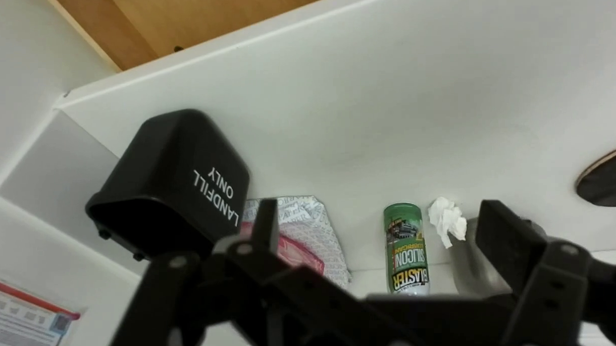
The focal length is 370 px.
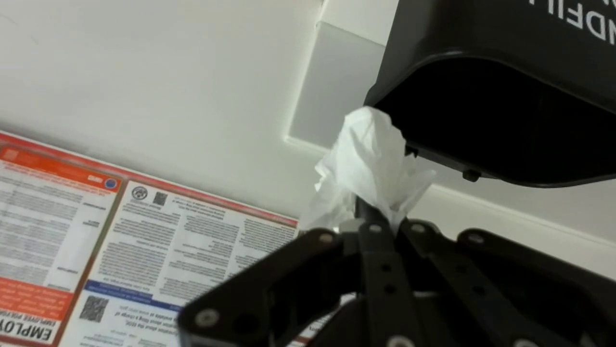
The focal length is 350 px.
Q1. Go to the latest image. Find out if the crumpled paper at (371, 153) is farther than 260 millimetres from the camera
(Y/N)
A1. N

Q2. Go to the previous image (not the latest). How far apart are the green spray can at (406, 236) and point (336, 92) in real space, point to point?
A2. 269 millimetres

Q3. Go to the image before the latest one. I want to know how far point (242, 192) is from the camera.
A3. 547 millimetres

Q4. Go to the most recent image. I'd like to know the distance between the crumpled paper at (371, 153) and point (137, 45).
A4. 324 millimetres

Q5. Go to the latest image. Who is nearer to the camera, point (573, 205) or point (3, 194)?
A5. point (3, 194)

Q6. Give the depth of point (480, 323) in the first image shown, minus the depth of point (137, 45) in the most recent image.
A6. -286 millimetres

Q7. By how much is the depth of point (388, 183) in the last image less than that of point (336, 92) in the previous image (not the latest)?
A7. 309 millimetres

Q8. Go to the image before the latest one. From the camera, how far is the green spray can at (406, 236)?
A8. 595 millimetres

